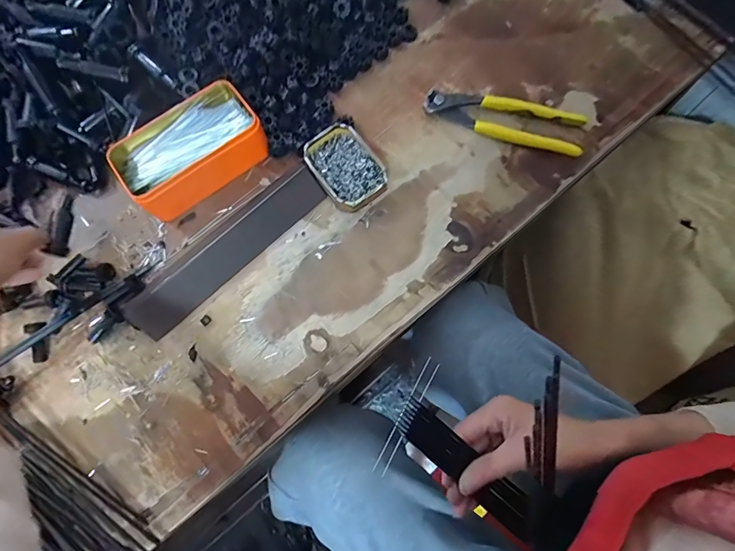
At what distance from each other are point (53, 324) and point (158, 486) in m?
0.183

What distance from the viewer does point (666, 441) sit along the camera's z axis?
0.337 metres

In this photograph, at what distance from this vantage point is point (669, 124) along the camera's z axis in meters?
0.555

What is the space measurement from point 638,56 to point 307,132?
35.4 cm

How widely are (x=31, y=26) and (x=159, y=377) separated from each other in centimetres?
38.5

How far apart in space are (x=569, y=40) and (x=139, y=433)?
571mm

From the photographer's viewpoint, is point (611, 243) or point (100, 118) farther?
point (611, 243)

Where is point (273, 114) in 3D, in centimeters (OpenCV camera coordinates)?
(-9.9, -17.0, 42.0)

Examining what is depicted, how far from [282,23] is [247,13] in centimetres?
4.9

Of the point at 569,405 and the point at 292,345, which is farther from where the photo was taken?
the point at 569,405

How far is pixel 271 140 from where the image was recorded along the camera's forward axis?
42.3cm

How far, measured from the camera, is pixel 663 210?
63.8 centimetres

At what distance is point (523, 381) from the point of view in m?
0.409

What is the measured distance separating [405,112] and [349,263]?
0.586 ft

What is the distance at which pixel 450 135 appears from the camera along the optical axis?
0.419 m

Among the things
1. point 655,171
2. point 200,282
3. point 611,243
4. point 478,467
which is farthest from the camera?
point 611,243

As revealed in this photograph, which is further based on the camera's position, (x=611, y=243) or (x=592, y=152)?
(x=611, y=243)

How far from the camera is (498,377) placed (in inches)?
16.31

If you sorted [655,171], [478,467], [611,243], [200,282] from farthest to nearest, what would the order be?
1. [611,243]
2. [655,171]
3. [200,282]
4. [478,467]

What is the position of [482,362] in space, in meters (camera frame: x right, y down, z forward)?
(0.121, 0.091, 0.418)

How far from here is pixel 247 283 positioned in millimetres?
394

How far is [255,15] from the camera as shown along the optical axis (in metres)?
0.434

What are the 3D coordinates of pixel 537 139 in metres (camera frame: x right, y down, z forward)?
(0.174, -0.139, 0.407)
